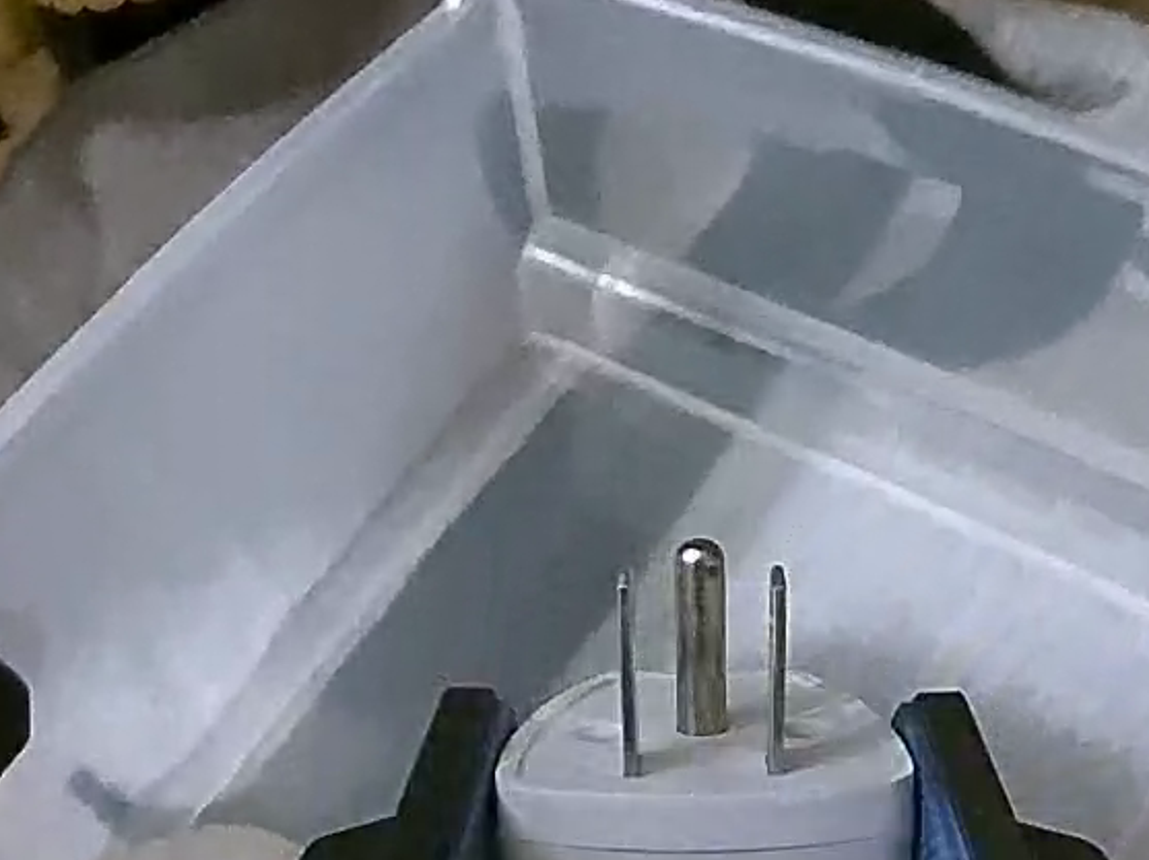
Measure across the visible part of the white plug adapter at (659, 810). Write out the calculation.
Real span ≈ 3.4 cm
Edge pixels: (504, 822), (907, 791)
Span in pixels = √((907 − 504)² + (822 − 791)²) = 404 px
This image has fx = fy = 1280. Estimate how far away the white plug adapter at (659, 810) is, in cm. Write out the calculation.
Distance = focal length × real span ÷ span in pixels = 1280 × 3.4 ÷ 404 = 10.8 cm
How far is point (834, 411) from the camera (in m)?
0.225
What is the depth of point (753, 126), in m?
0.193
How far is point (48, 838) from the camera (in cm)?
18.1
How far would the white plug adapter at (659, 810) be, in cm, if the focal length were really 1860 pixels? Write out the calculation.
Distance = focal length × real span ÷ span in pixels = 1860 × 3.4 ÷ 404 = 15.7 cm
